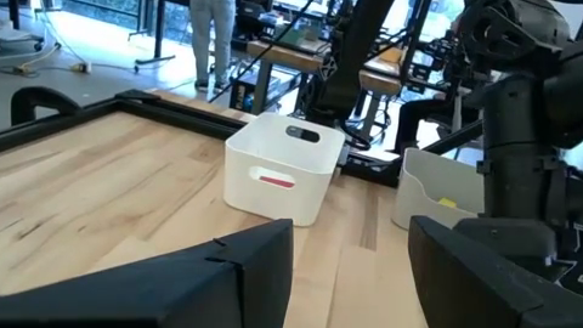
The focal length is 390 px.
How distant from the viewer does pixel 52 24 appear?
438.8 centimetres

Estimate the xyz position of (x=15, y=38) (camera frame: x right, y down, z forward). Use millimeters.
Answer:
(-2445, -1115, 3614)

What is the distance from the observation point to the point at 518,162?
277mm

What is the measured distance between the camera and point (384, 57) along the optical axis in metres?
2.396

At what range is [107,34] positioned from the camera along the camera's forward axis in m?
4.741

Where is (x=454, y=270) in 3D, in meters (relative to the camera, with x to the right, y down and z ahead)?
(0.032, 0.021, 0.075)

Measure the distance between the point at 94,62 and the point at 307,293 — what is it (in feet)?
13.441

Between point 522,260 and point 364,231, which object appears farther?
point 364,231

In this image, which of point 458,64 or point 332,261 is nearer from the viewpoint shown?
point 332,261

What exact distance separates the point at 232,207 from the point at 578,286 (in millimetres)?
626

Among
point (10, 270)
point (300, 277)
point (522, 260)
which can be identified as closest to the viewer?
point (522, 260)

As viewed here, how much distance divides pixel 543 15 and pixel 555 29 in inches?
0.65

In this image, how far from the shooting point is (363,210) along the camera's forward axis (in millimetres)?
585

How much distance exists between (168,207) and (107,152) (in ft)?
0.532

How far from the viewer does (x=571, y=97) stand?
0.842 ft

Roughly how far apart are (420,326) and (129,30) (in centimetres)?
501.1

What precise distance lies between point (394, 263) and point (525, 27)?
0.981ft

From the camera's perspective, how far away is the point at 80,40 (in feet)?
14.021

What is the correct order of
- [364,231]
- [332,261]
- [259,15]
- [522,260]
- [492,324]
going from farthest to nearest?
[259,15] > [364,231] > [332,261] > [522,260] > [492,324]

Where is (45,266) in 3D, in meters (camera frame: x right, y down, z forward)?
(-0.219, 0.092, 0.361)

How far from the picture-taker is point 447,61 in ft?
7.003

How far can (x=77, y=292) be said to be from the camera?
0.052 meters

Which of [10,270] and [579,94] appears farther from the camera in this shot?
[10,270]
